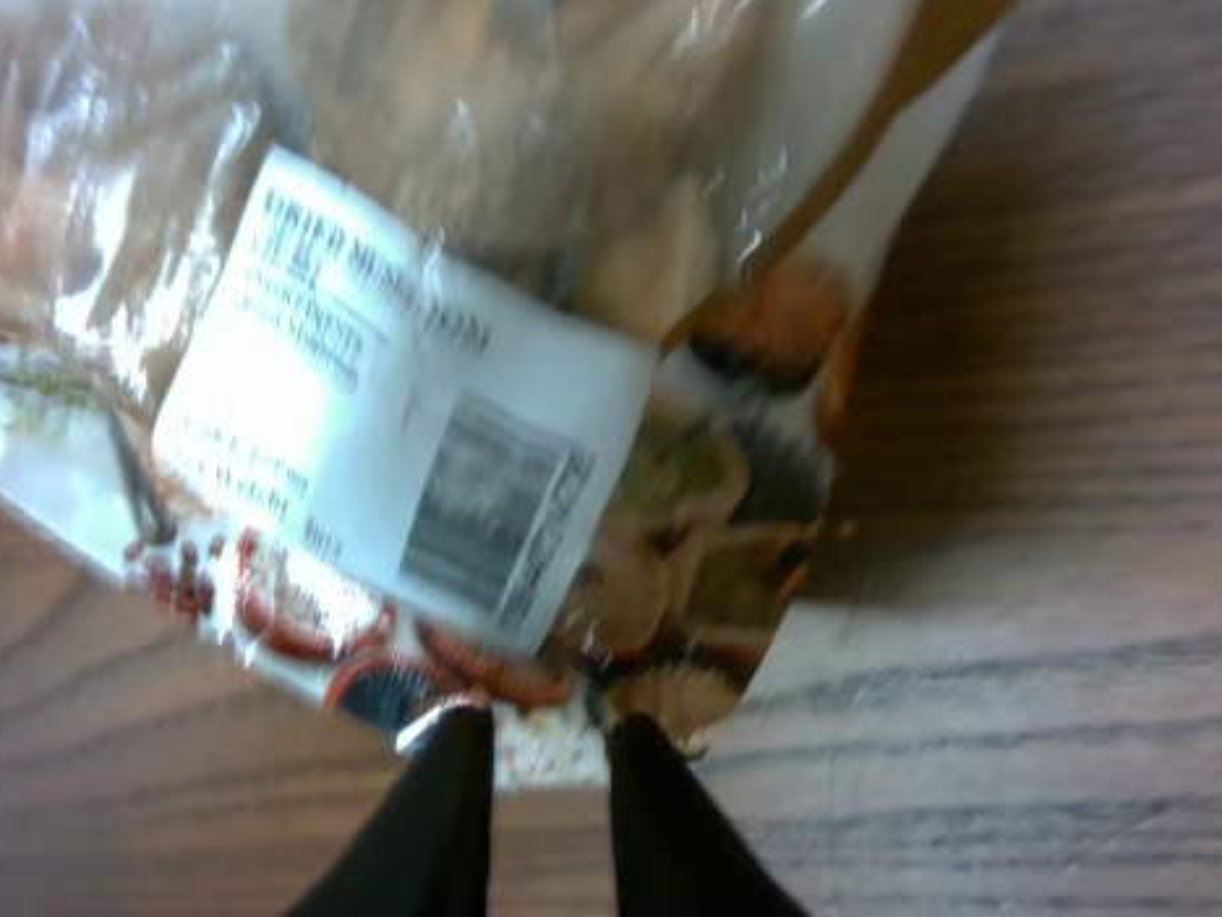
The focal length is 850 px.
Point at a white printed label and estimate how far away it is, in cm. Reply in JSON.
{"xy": [400, 419], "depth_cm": 8.1}
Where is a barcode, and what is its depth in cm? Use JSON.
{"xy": [510, 471], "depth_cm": 8.2}
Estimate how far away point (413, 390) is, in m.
0.080
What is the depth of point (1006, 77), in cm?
8.5
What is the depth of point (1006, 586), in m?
0.101
